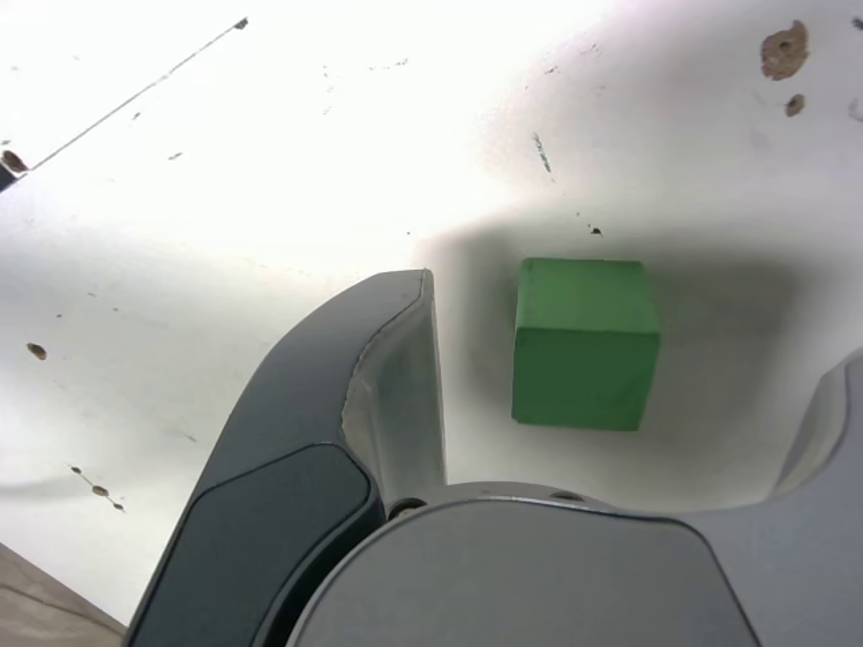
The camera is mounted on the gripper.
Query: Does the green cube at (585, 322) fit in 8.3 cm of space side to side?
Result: yes
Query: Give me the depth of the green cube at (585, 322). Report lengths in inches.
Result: about 6.0 in
